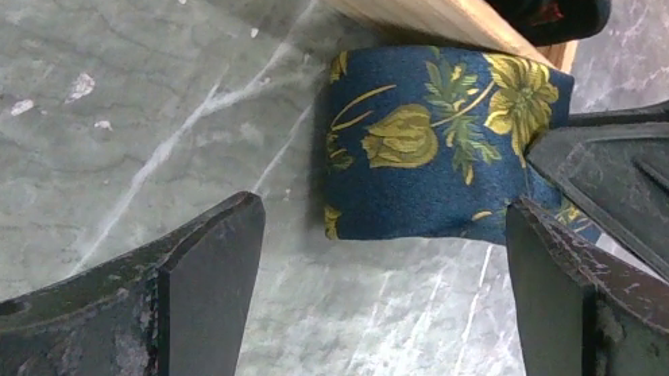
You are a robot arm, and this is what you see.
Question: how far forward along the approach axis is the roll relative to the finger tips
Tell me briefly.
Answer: Roughly 23 millimetres ahead of the tips.

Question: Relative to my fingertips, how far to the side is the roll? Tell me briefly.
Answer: Roughly 15 millimetres to the right for the roll.

